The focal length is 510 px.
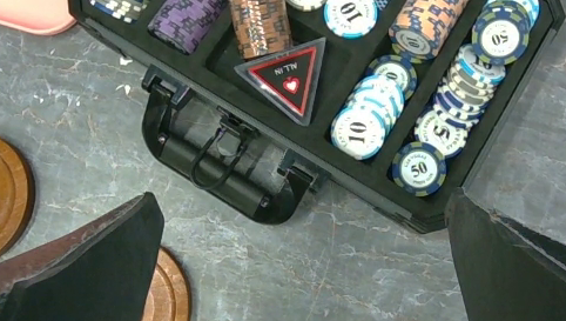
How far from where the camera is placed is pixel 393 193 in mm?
352

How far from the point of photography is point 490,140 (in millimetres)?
358

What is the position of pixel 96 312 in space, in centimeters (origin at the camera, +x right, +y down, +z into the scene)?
(-3.8, 3.1, 10.7)

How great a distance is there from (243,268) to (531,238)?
313mm

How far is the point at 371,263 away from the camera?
1.293 feet

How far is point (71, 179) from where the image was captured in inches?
16.49

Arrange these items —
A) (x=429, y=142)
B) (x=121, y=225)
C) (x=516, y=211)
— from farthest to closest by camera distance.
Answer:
(x=516, y=211), (x=429, y=142), (x=121, y=225)

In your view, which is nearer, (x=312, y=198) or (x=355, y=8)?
(x=355, y=8)

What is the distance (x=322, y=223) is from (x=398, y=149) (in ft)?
0.29

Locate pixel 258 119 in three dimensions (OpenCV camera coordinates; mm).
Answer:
(-17, -29, 364)

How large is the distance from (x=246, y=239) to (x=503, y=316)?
1.006ft

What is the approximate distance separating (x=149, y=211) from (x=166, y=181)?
0.28 metres

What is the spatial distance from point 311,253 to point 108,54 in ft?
0.79

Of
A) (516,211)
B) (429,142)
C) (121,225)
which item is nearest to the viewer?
(121,225)

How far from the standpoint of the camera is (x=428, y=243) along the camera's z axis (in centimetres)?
39.5

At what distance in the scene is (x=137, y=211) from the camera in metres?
0.13

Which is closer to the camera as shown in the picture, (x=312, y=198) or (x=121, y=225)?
(x=121, y=225)

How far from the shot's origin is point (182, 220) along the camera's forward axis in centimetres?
40.8

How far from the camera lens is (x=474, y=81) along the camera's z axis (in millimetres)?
366

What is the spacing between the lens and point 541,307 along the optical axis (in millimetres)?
89

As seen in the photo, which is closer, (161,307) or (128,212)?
(128,212)

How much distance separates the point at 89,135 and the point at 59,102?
0.131 feet

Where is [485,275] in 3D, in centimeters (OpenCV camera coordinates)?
(4.8, 2.7, 11.7)
